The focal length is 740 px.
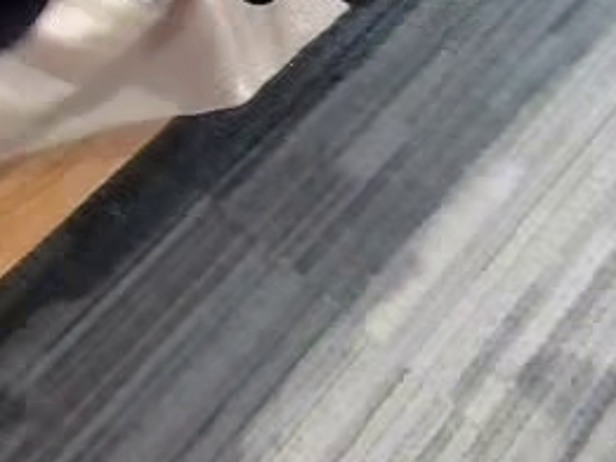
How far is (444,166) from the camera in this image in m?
0.650

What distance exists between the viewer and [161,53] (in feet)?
1.147

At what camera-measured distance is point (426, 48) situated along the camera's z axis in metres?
0.699

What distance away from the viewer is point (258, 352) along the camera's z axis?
617mm

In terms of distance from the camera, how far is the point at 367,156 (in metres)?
0.667

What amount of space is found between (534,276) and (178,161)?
337mm

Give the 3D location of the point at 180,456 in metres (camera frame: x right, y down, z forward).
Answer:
(-0.096, 0.170, 0.597)

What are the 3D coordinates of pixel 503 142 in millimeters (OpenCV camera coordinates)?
(176, -80, 650)

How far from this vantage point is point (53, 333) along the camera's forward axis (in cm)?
65.1

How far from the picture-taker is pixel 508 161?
642mm

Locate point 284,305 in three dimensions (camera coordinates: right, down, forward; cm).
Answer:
(-1.9, 6.0, 62.8)

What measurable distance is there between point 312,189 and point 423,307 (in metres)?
0.145

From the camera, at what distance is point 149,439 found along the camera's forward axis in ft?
1.987

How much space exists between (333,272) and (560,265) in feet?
0.613

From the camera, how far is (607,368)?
0.565 meters

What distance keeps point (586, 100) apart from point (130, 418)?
18.67 inches
